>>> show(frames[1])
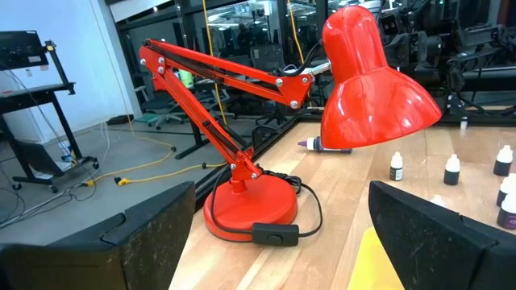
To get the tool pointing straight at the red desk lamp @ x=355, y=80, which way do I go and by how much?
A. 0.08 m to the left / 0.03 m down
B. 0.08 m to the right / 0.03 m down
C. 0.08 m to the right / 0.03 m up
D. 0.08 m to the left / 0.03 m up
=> C
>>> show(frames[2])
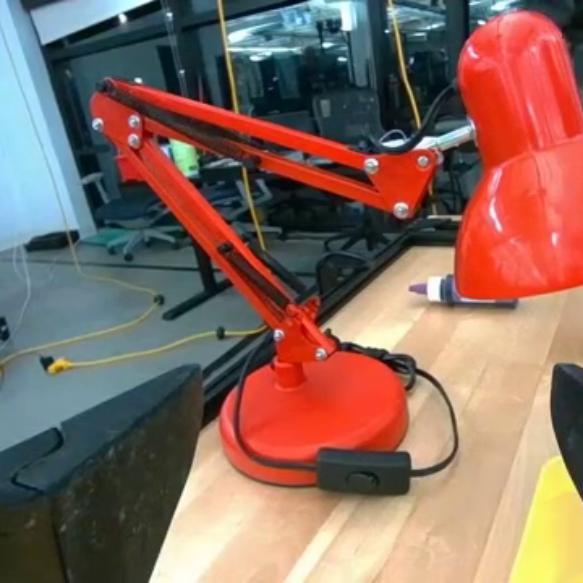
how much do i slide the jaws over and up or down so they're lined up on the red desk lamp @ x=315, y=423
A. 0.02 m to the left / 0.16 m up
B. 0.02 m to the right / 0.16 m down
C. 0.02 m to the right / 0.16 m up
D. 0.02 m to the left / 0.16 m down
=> D
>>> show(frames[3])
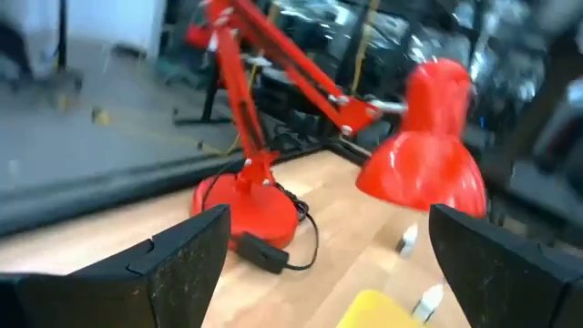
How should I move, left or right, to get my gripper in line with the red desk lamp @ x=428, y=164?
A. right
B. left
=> A
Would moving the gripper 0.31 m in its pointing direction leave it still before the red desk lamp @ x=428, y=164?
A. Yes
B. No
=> B
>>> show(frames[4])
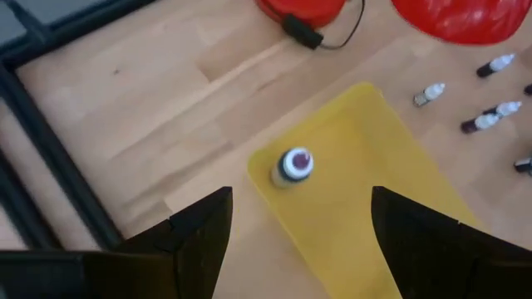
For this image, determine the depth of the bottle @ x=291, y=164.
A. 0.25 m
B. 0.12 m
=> A
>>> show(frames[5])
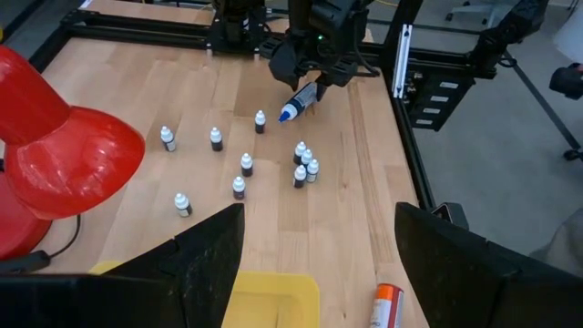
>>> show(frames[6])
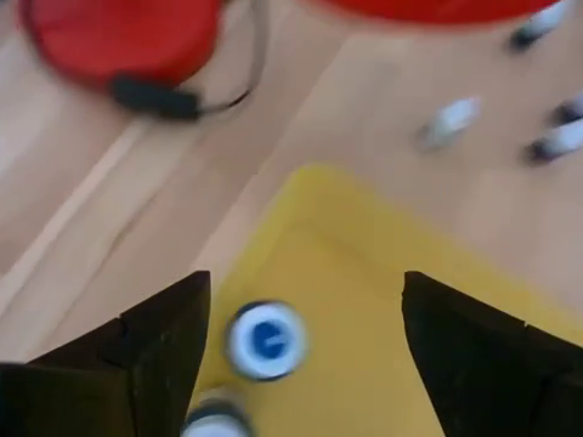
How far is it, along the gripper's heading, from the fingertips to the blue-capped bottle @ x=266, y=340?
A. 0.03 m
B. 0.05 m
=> A
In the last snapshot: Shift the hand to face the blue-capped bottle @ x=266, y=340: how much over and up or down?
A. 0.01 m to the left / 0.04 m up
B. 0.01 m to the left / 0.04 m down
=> B
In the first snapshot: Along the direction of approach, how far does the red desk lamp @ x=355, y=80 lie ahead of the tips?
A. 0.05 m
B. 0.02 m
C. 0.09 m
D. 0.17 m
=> D
